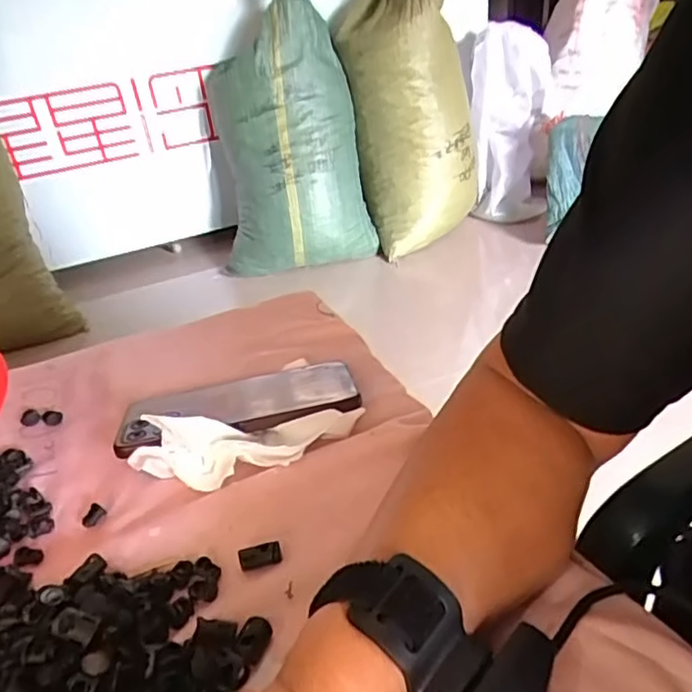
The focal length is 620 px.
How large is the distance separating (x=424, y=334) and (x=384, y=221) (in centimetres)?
37.9

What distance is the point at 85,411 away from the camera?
0.463m

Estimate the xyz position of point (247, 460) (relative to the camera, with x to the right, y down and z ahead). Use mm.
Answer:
(-60, 70, 377)

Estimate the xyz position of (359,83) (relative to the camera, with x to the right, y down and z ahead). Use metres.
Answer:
(0.035, -0.685, 1.610)

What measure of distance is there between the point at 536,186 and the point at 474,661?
1.933 meters

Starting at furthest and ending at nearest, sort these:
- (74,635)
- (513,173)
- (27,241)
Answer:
(513,173) > (27,241) > (74,635)

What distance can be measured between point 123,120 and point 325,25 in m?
0.617

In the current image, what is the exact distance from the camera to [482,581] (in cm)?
26.6

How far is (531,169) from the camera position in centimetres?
193.6

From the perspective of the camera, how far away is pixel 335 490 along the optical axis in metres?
0.366

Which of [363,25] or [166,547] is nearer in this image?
[166,547]

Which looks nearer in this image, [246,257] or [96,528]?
[96,528]

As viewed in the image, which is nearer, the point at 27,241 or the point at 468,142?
the point at 27,241

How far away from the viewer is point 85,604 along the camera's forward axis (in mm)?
298

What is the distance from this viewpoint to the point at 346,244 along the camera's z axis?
5.781ft

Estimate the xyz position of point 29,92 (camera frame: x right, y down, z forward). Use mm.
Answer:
(-799, -638, 1556)

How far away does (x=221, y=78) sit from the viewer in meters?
1.711

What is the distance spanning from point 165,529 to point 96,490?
0.233 feet

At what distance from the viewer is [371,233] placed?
5.805 feet

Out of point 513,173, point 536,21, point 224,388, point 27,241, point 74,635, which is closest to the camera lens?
point 74,635

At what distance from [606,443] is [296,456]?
0.583 ft

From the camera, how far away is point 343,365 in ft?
1.548

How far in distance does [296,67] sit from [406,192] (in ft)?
1.443
